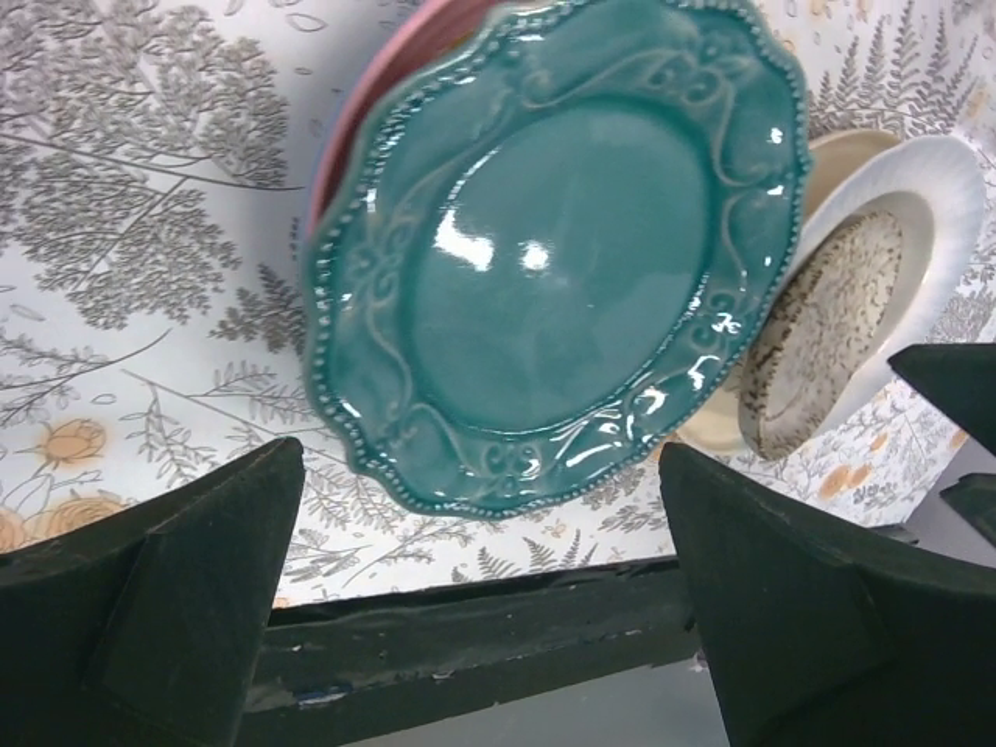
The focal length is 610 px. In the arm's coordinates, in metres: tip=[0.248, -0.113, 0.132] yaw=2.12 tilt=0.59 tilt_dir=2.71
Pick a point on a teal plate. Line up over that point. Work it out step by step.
Teal plate: at (551, 248)
Where the gripper would land: (385, 342)
Offset right in the picture ≈ 0.065 m
Offset up in the picture ≈ 0.020 m
Picture right, in the arm's axes = (cos(yaw), sin(yaw)) = (cos(2.12), sin(2.12)) = (-0.522, 0.853)
Picture up, in the arm's axes = (-sin(yaw), cos(yaw)) = (-0.853, -0.522)
Move = offset right * picture right + offset up * picture up = 0.065 * (-0.522, 0.853) + 0.020 * (-0.853, -0.522) = (-0.051, 0.045) m
Goal = tip + move = (0.248, -0.113) + (-0.051, 0.045) = (0.197, -0.068) m
Length of the move = sqrt((-0.051)^2 + 0.045^2) = 0.068 m
Lined up to begin with (within 0.02 m)? 0.068 >= 0.02, so no
